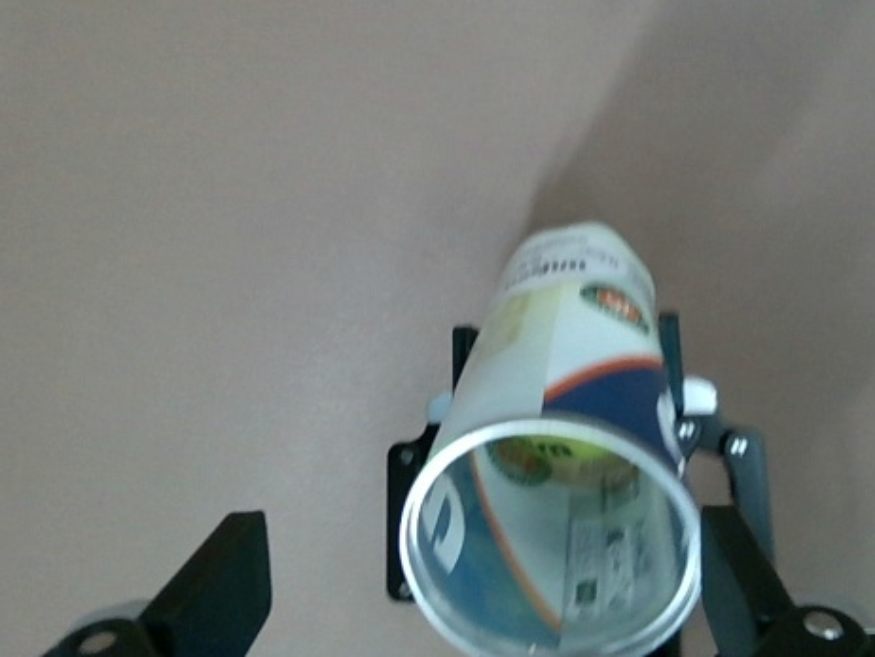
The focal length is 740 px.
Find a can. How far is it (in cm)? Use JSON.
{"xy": [550, 527], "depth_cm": 21.6}
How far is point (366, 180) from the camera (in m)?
0.37
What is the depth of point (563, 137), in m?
0.35
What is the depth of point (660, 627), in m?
0.19
